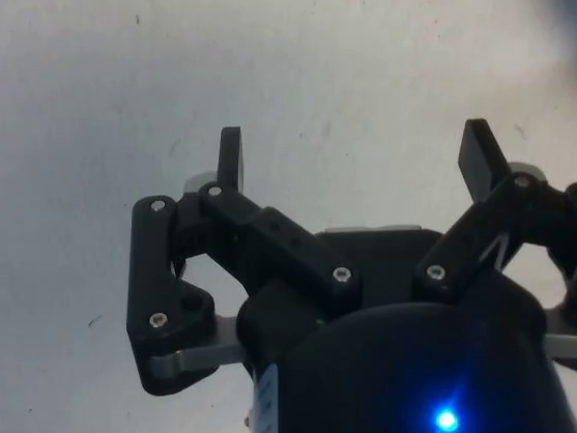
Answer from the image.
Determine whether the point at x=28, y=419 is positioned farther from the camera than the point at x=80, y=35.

Yes

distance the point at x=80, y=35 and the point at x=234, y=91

9.2cm

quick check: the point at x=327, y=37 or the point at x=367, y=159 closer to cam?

The point at x=327, y=37

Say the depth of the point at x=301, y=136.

40.6cm

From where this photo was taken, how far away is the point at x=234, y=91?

38.1cm

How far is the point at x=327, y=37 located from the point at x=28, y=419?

41.8cm

